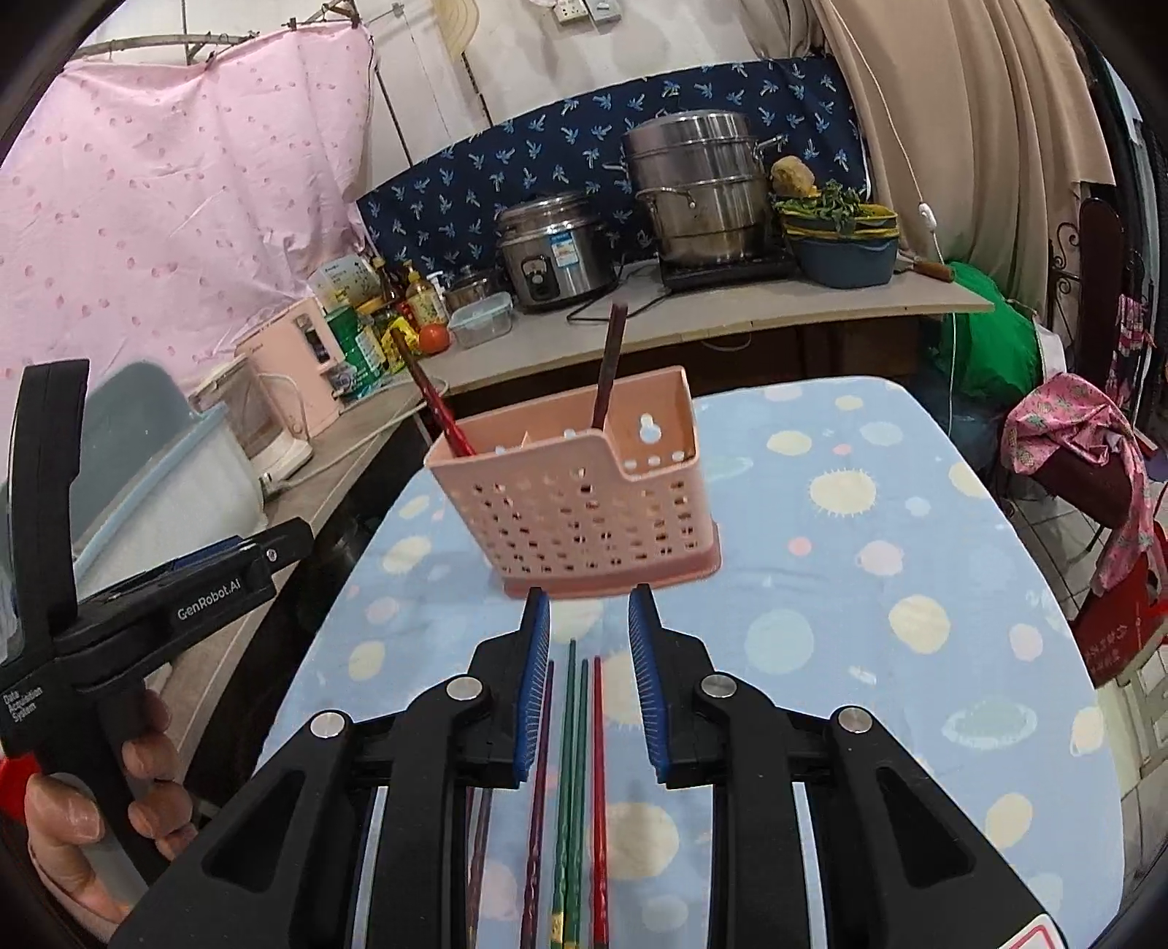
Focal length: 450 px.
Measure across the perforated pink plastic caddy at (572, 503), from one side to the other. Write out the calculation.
Physical size ≈ 16.0 cm
Edges: (551, 396), (591, 596)
Size in the image = sqrt((591 - 551)^2 + (596 - 396)^2) = 204 px
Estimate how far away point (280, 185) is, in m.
0.76
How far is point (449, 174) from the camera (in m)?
1.00
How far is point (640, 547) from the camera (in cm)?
32.3
